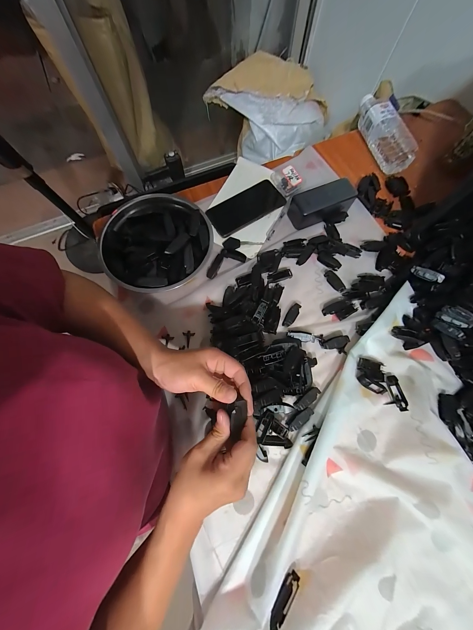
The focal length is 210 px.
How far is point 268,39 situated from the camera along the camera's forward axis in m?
0.879

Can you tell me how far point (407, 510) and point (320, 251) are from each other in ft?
1.459

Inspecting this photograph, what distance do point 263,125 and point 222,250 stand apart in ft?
2.507

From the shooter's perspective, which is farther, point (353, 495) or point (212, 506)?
point (353, 495)

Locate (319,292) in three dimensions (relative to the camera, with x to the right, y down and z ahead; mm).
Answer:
(166, -44, 423)

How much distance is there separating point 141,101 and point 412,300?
1.168 metres

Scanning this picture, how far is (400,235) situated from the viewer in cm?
44.9

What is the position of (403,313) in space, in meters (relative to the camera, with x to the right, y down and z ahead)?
(0.303, -0.004, 0.384)

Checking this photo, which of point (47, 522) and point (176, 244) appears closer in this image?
point (47, 522)

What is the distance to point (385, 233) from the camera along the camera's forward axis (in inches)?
17.83

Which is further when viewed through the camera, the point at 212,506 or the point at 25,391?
the point at 212,506

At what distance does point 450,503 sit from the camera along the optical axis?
12.04 inches

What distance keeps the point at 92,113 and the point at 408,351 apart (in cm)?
131.3

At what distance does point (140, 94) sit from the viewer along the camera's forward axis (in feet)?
2.647

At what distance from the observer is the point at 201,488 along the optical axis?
206 millimetres

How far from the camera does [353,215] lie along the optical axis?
46.0cm

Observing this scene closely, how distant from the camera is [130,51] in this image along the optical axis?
2.300 ft

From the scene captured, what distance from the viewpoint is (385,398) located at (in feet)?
1.196

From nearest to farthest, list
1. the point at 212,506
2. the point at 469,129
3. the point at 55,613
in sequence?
1. the point at 55,613
2. the point at 212,506
3. the point at 469,129

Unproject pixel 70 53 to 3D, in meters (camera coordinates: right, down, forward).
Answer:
(-0.534, -0.843, 0.684)

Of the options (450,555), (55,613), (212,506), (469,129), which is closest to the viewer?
(55,613)

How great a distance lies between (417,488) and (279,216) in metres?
0.522

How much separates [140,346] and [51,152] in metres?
1.683
